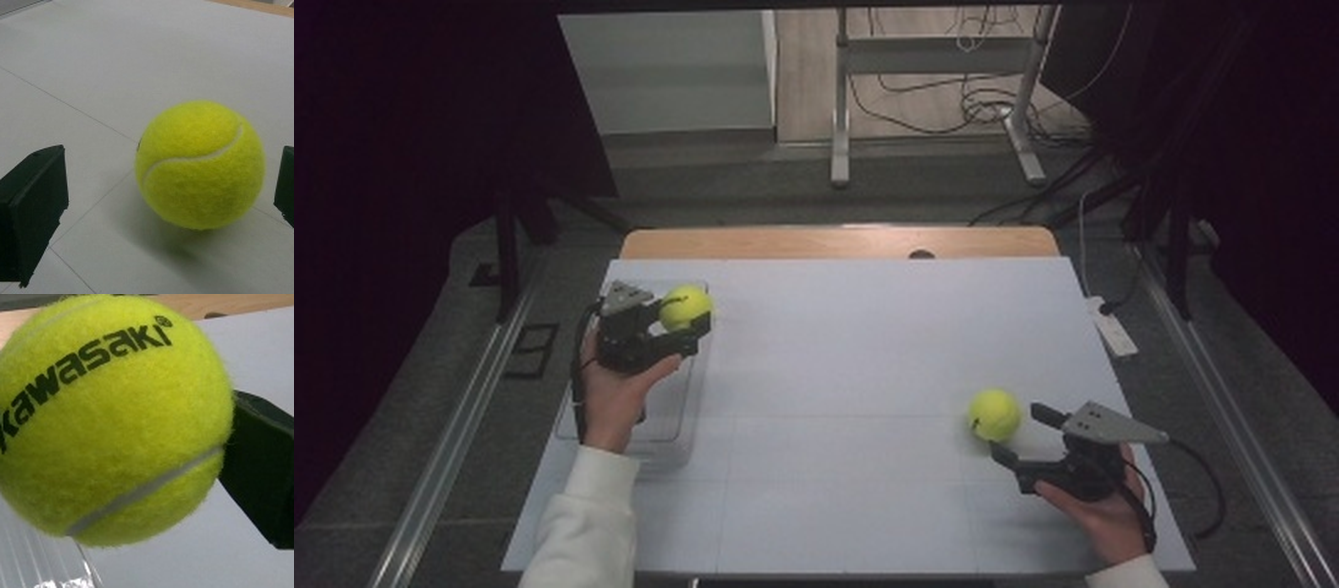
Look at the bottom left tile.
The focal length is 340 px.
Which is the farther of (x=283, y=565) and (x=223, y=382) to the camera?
(x=283, y=565)

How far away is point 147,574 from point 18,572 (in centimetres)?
8.0

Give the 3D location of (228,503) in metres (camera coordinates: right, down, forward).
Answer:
(0.059, 0.048, 0.275)

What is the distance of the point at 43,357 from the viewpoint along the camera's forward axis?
0.062 m

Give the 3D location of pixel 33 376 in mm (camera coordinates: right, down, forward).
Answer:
(-21, -12, 62)

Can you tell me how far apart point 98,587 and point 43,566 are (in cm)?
3.5

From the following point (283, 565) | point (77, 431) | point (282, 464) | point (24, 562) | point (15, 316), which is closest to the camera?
point (77, 431)

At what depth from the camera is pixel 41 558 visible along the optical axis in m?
0.202

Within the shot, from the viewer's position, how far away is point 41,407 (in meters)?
0.060

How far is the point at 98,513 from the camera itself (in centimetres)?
6.6

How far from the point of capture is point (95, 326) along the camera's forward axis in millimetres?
64

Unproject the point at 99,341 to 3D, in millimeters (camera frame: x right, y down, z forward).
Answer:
(-9, -18, 62)

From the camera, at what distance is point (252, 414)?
0.094m

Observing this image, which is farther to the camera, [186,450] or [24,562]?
[24,562]

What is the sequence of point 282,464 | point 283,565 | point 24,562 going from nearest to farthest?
point 282,464
point 24,562
point 283,565

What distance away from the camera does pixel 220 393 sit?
0.244ft

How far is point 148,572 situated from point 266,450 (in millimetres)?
155

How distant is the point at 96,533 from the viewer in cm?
7.1

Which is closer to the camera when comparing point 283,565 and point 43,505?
point 43,505

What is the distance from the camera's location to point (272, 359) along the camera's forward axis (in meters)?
0.428

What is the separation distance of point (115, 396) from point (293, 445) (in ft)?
0.145

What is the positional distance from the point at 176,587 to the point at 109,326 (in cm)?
19.4
